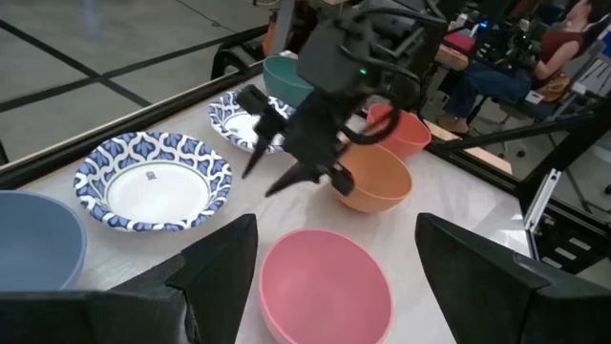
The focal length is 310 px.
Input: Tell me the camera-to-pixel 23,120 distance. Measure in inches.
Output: About 56.3 inches
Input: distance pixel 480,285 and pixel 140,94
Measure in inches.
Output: About 83.6 inches
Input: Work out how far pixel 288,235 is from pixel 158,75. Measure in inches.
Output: About 82.6 inches
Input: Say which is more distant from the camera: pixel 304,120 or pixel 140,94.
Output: Pixel 140,94
